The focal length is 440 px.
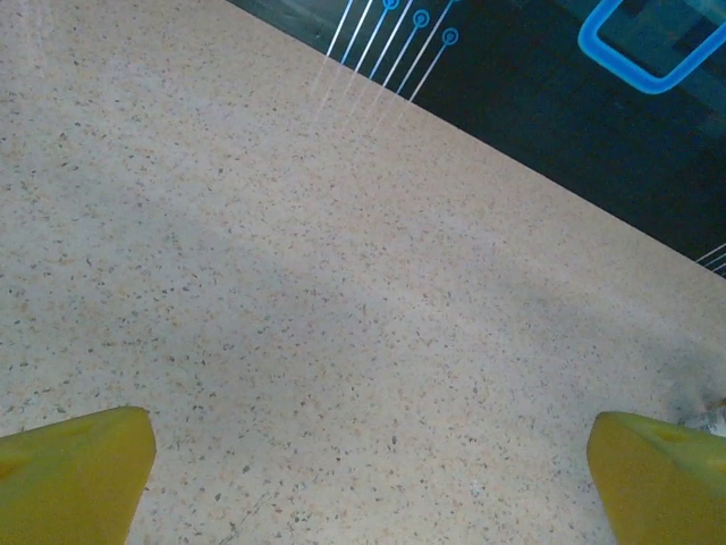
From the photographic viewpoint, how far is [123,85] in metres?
0.344

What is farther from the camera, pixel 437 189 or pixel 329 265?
pixel 437 189

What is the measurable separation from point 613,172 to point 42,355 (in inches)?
24.55

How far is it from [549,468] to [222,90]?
41.2cm

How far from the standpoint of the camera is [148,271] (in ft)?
0.888

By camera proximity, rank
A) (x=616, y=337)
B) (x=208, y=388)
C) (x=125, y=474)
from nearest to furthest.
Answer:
1. (x=125, y=474)
2. (x=208, y=388)
3. (x=616, y=337)

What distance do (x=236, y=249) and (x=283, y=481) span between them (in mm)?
154

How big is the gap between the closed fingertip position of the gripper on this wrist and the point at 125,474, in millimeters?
48

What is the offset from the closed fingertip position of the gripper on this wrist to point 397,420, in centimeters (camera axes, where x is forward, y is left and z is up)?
(19.8, -2.2, -6.4)

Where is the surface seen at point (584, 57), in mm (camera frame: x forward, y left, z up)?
(473, -240, 232)

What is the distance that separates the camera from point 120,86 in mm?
343

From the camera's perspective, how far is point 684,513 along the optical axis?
2.62 inches

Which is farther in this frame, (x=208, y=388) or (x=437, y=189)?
(x=437, y=189)

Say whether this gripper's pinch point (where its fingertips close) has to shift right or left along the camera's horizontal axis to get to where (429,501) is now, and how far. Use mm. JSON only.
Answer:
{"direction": "right", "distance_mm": 40}

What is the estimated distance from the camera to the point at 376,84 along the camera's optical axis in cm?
52.1

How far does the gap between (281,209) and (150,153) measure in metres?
0.102

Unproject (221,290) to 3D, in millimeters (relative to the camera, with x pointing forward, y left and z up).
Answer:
(287, 92, -12)

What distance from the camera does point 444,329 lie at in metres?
0.354

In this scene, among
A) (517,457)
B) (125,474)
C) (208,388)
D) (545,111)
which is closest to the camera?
(125,474)

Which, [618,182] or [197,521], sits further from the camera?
[618,182]

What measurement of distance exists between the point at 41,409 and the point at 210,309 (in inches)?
3.87

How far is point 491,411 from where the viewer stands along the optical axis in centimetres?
33.0

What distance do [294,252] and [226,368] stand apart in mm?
104

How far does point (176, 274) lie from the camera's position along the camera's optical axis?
278 millimetres

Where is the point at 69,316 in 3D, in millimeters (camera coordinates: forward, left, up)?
(237, 159, -24)

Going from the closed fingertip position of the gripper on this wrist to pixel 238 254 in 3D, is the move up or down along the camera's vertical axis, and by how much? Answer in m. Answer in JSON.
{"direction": "up", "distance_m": 0.046}

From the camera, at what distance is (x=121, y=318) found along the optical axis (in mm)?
249
